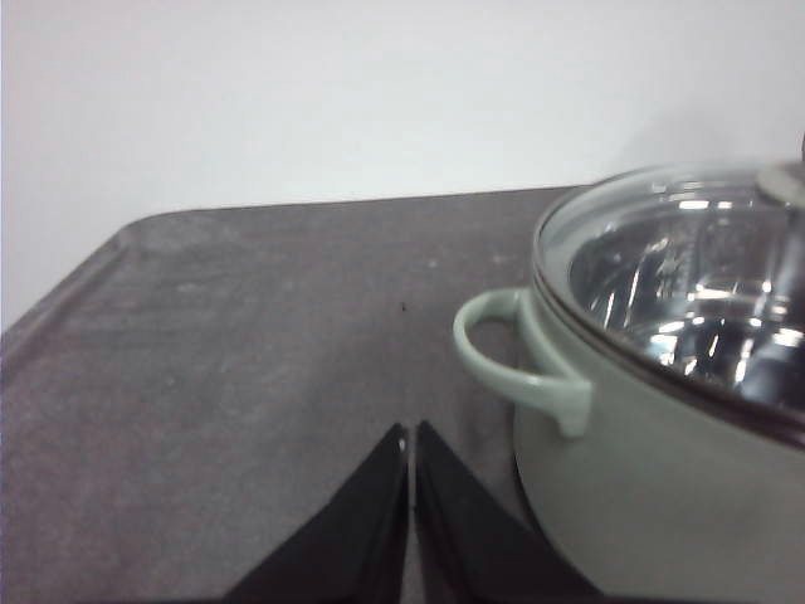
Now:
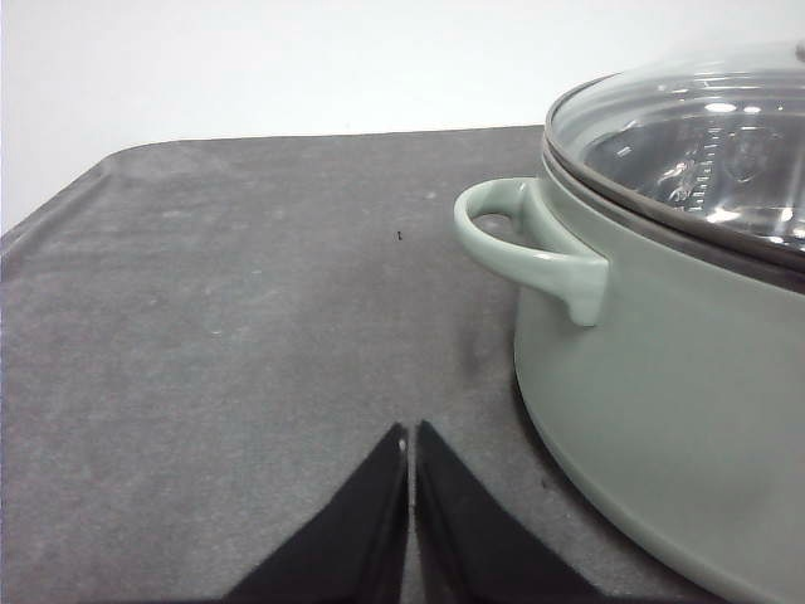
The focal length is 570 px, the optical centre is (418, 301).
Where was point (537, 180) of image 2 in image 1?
[529, 292]
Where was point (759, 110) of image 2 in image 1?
[731, 205]
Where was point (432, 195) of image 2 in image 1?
[434, 264]
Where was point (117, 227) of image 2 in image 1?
[135, 302]
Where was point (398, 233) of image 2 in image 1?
[402, 304]
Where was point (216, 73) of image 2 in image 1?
[228, 147]
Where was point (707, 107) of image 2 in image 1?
[682, 205]
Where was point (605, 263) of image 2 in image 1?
[588, 386]
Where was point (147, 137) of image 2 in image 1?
[162, 207]
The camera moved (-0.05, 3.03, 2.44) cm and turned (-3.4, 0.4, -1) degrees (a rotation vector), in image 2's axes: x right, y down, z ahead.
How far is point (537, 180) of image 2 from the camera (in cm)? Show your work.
Same point in image 1: (529, 292)
Lens distortion: small
Corrected for the turn = (529, 292) rotated by (3.4, -0.4, 1) degrees = (526, 260)
Disparity in y = 260 - 180 = 80 px
Pixels from centre = 260 - 301 = -41 px
Depth = (focal length · move down - pixels from centre · move ahead) / disparity = (570 · 3.03 - (-41) · 2.44) / 80 = (1727.1 - (-100.04)) / 80 = 1827.14 / 80 = 22.8 cm
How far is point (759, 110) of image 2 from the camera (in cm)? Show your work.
Same point in image 1: (731, 205)
Lens distortion: small
Corrected for the turn = (731, 205) rotated by (3.4, -0.4, 1) degrees = (731, 176)
Disparity in y = 176 - 110 = 66 px
Pixels from centre = 176 - 301 = -125 px
Depth = (focal length · move down - pixels from centre · move ahead) / disparity = (570 · 3.03 - (-125) · 2.44) / 66 = (1727.1 - (-305)) / 66 = 2032.1 / 66 = 30.8 cm
